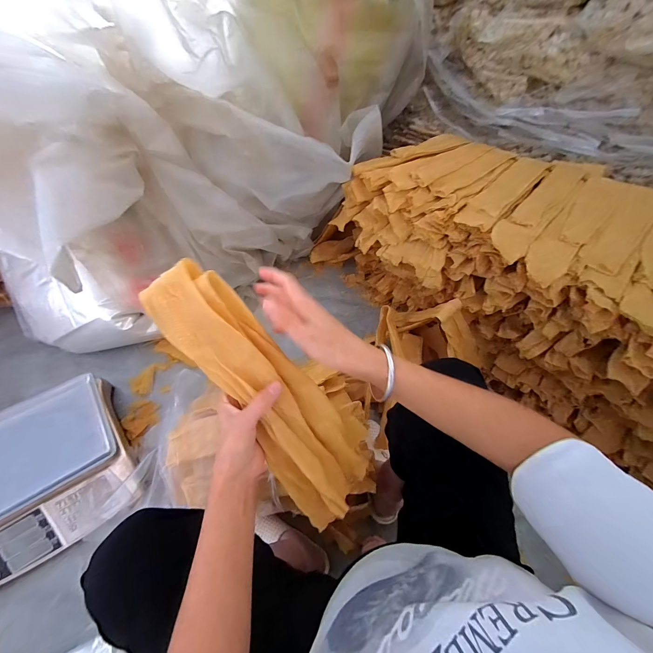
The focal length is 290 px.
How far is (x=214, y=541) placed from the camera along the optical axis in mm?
287

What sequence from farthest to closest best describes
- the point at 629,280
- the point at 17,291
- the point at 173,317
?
the point at 17,291, the point at 629,280, the point at 173,317

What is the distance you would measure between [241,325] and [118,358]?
30.98 inches

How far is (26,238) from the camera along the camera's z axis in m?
0.611

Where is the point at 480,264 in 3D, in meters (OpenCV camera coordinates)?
(0.336, -0.136, 0.635)

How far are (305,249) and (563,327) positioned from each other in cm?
71.8

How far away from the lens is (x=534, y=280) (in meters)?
0.555

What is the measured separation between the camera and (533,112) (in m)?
0.824

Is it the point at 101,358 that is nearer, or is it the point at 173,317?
the point at 173,317

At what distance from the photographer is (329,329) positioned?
29.5cm

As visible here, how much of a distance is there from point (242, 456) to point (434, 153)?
0.814 meters

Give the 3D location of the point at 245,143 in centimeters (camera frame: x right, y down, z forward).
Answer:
(-21.8, -49.4, 78.5)

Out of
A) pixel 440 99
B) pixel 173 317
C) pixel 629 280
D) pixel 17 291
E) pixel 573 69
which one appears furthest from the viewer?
pixel 440 99

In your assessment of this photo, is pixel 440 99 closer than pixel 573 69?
No

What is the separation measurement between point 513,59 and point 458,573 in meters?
1.123

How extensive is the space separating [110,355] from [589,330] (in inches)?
47.87

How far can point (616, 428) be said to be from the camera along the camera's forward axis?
0.694 metres

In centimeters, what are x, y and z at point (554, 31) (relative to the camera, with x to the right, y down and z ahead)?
(54.1, -70.2, 69.2)

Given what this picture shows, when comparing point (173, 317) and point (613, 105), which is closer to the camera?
point (173, 317)

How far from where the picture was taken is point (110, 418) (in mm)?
716

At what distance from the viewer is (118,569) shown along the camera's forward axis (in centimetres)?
34.7

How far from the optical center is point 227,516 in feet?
0.977

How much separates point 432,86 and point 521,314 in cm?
81.8
